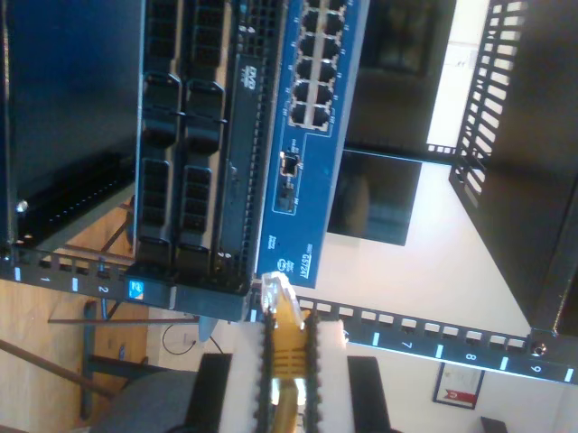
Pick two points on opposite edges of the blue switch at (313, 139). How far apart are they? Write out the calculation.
True size ~ 4.8 cm
Endpoints: (273, 132), (343, 145)
Apparent size = sqrt((343 - 273)**2 + (145 - 132)**2) = 71 px
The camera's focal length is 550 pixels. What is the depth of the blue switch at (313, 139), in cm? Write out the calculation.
Distance from the camera = focal length * true size / apparent size = 550 * 4.8 / 71 = 37.2 cm
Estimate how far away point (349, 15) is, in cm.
33.3
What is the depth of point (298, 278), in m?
0.39
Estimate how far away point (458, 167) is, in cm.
71.5
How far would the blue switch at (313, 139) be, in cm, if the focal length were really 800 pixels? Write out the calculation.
Distance from the camera = focal length * true size / apparent size = 800 * 4.8 / 71 = 54.1 cm
